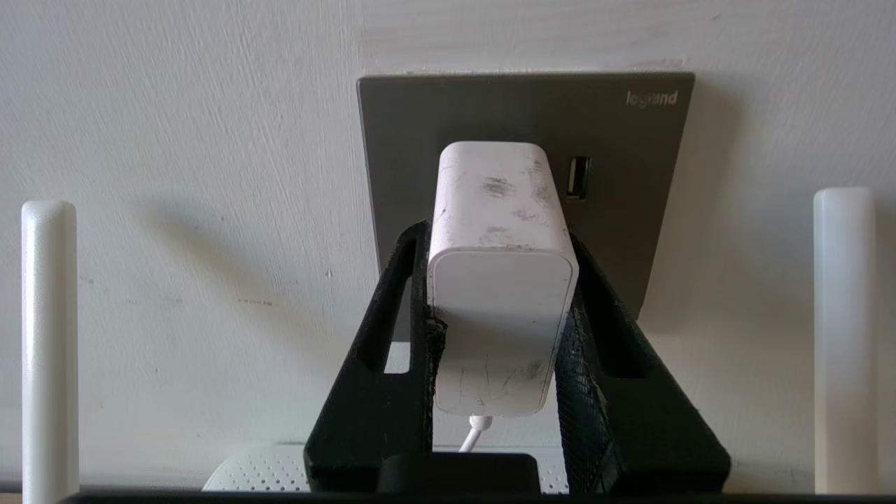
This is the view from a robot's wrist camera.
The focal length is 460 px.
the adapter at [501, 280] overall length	69 millimetres.
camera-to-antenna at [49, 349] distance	133 millimetres.
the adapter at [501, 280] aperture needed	29 millimetres.
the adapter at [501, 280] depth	90 millimetres.
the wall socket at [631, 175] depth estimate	123 millimetres.
